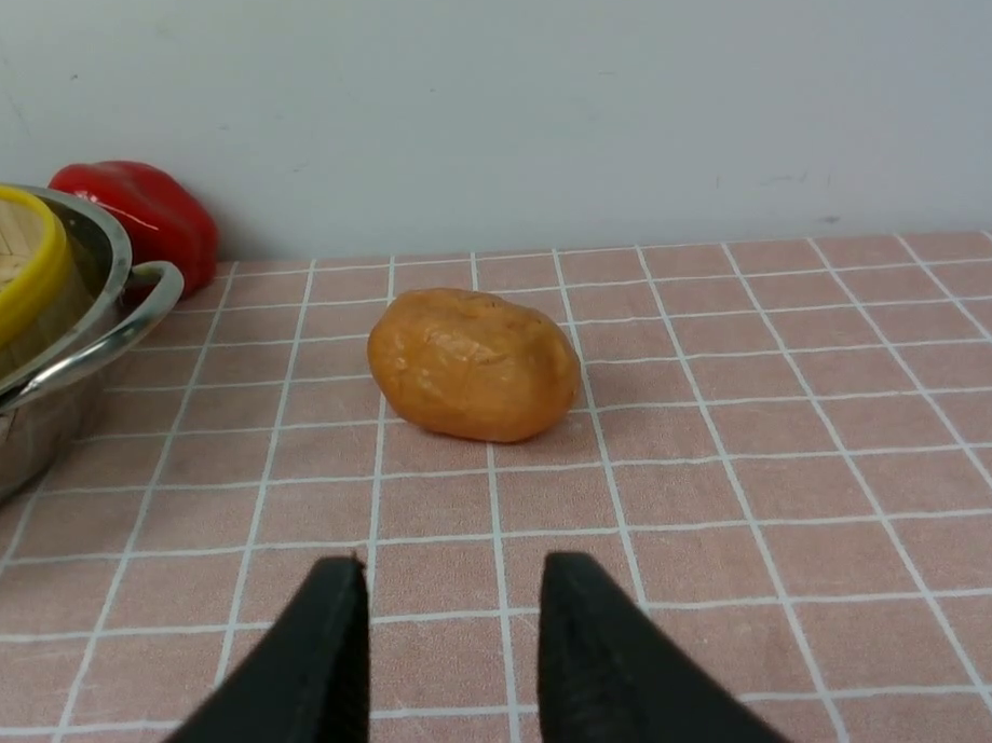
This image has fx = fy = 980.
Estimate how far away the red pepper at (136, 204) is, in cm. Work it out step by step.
Actual size ≈ 8.7 cm
Opposite edges: (89, 164), (215, 272)
Apparent size = √((215 − 89)² + (272 − 164)²) = 166 px
Depth = focal length × actual size ÷ apparent size = 980 × 8.7 ÷ 166 = 51.4 cm
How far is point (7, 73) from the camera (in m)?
0.534
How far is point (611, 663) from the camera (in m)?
0.088
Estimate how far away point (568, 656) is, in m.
0.097
